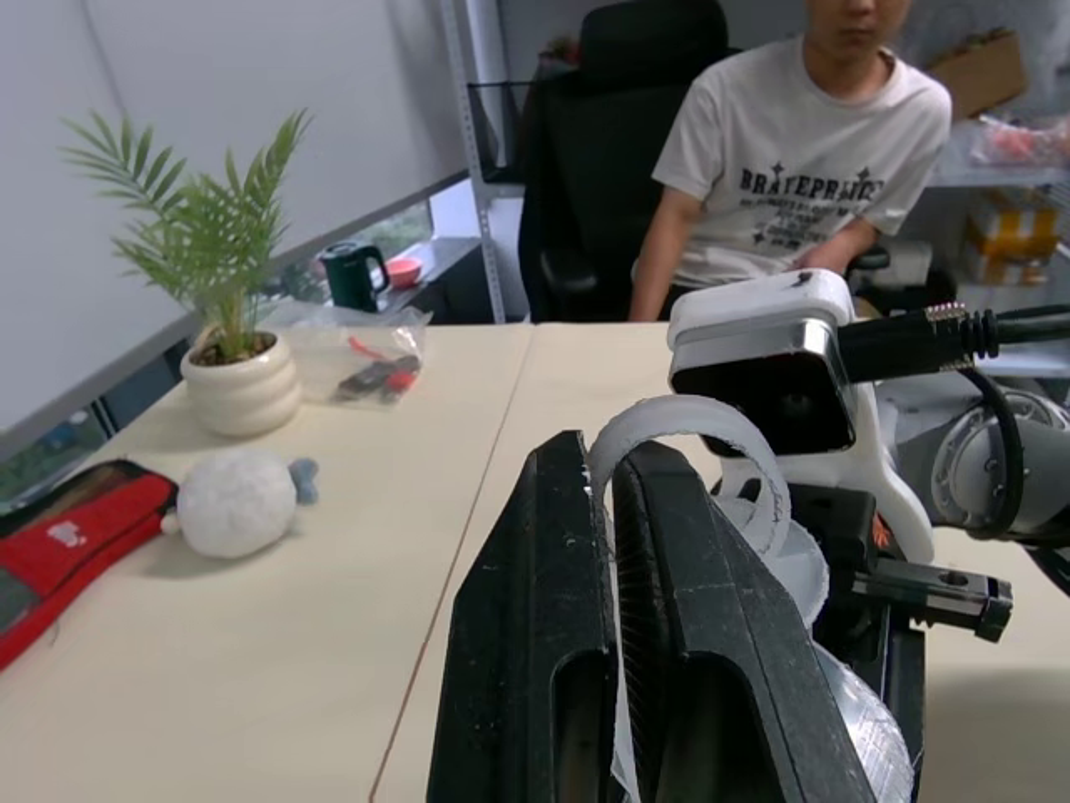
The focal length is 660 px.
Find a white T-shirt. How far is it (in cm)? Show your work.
Location: (781, 159)
Edge pixels: (658, 180), (949, 124)
Apparent span = sqrt((949 - 658)**2 + (180 - 124)**2) = 296 px
Real span ~ 46.6 cm
Depth = focal length * real span / apparent span = 660 * 46.6 / 296 = 103.9 cm
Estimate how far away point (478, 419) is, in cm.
60.8
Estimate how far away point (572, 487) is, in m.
0.079
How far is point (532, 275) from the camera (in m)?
1.421
